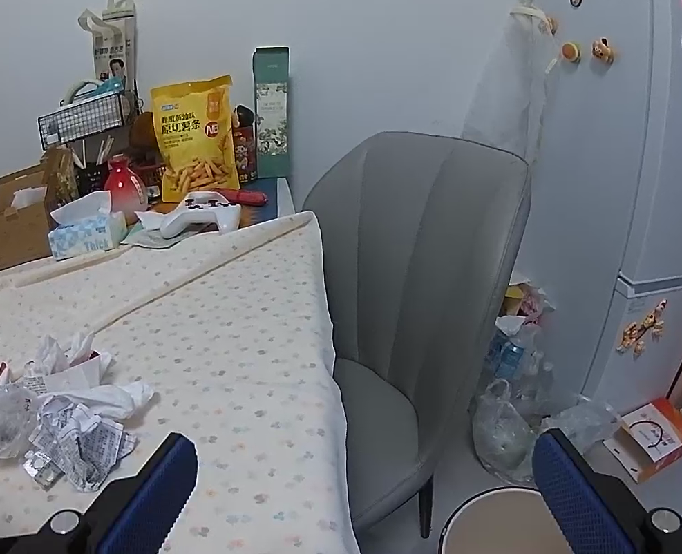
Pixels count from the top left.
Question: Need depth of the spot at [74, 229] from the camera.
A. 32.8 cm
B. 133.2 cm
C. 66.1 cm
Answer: C. 66.1 cm

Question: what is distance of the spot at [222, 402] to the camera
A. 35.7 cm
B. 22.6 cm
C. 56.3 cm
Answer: A. 35.7 cm

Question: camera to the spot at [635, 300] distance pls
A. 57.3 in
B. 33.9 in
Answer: B. 33.9 in

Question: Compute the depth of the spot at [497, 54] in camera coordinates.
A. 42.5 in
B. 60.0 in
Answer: A. 42.5 in

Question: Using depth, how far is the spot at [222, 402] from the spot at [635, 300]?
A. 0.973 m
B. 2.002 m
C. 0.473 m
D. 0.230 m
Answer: A. 0.973 m

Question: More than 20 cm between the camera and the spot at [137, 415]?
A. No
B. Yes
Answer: B. Yes

